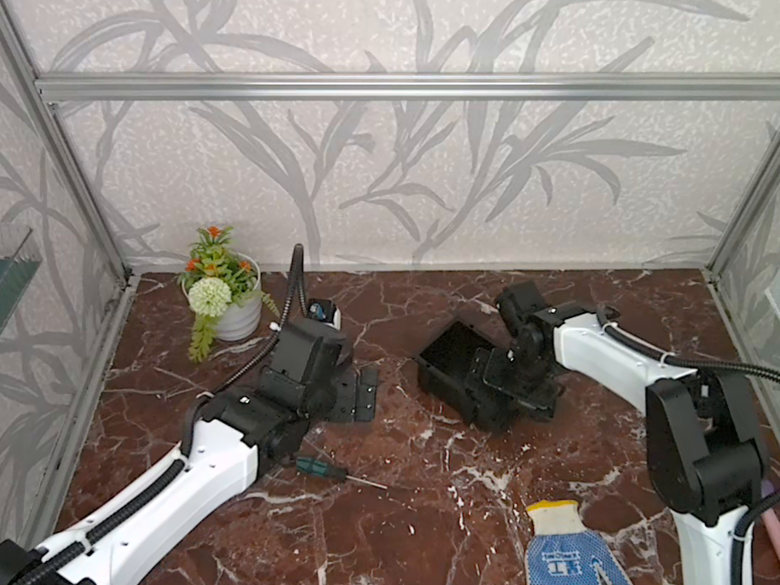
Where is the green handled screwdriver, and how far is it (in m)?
(314, 465), 0.943 m
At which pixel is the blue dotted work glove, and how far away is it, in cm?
(569, 569), 86.3 cm
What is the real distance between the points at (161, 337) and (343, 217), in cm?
40.0
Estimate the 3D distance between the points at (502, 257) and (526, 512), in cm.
54.0
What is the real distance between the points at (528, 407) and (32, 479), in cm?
77.9
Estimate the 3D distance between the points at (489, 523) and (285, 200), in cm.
66.5
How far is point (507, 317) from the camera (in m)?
0.881
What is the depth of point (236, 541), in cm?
89.6
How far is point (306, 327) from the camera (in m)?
0.639
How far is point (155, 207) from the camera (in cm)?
116.1
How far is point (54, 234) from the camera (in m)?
1.055
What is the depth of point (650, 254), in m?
1.275
